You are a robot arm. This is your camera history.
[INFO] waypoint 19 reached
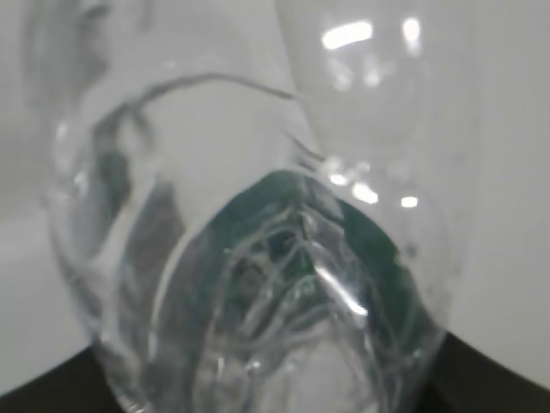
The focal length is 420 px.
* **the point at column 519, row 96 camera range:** 34 cm
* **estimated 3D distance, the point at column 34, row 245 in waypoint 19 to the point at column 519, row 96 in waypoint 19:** 36 cm
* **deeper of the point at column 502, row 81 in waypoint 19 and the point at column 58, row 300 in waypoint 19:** The point at column 502, row 81 in waypoint 19
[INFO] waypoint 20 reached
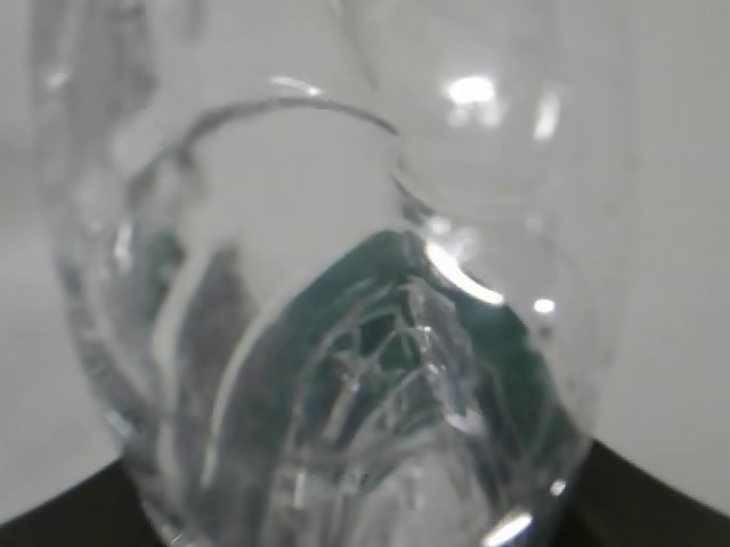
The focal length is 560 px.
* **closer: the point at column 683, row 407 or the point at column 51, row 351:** The point at column 51, row 351
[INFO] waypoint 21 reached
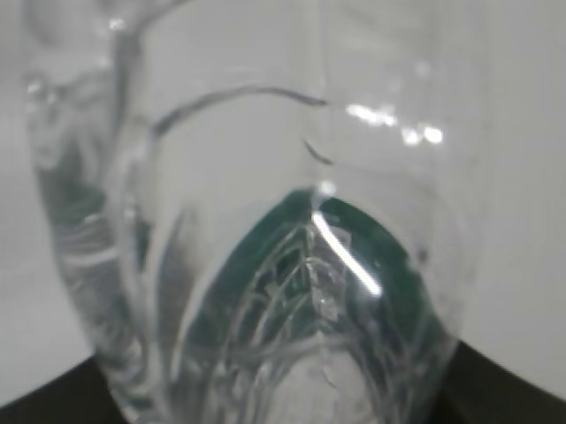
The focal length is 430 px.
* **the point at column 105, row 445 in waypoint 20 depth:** 26 cm
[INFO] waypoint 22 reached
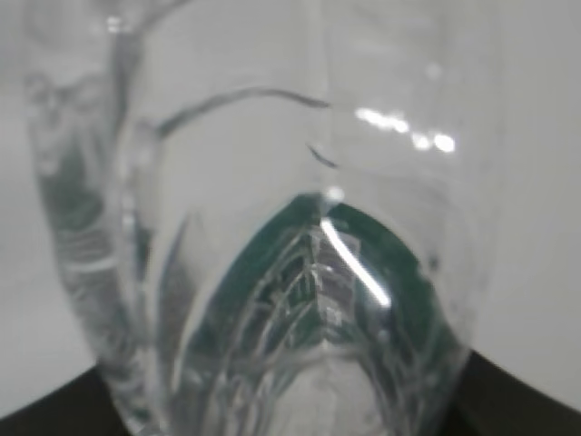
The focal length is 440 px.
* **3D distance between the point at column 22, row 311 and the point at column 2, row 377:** 4 cm
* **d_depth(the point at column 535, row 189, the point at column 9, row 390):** 8 cm
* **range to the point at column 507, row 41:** 36 cm
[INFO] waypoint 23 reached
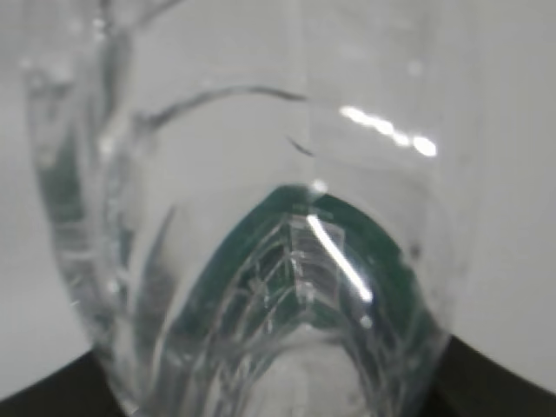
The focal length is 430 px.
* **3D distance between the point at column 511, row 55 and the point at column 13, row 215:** 38 cm
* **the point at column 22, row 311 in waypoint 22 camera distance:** 27 cm
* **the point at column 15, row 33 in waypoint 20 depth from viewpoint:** 25 cm
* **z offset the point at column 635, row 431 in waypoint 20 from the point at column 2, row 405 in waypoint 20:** 13 cm
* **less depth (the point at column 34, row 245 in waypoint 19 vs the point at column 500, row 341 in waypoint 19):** The point at column 34, row 245 in waypoint 19
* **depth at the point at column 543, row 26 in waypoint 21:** 35 cm
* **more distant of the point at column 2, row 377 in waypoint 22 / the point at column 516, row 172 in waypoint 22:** The point at column 516, row 172 in waypoint 22
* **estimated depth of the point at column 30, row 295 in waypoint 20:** 24 cm
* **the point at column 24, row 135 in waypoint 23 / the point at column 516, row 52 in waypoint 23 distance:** 37 cm
